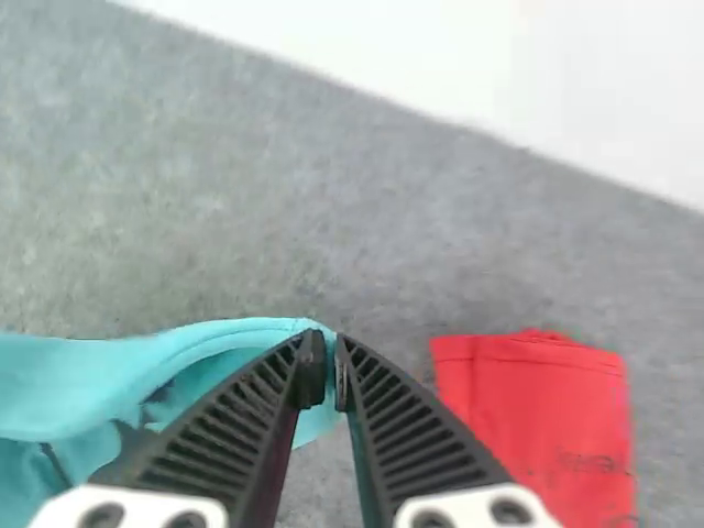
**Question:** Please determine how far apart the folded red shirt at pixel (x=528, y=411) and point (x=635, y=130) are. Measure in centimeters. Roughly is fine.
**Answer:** About 27 centimeters.

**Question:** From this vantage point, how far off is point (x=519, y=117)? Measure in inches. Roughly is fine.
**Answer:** About 18 inches.

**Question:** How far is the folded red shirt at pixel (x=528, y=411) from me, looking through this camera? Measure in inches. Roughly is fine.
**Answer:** About 14 inches.

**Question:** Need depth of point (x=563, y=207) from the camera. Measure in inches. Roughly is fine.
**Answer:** About 18 inches.

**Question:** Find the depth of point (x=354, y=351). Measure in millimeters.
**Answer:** About 127 millimeters.

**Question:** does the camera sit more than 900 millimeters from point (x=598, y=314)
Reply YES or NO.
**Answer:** NO.

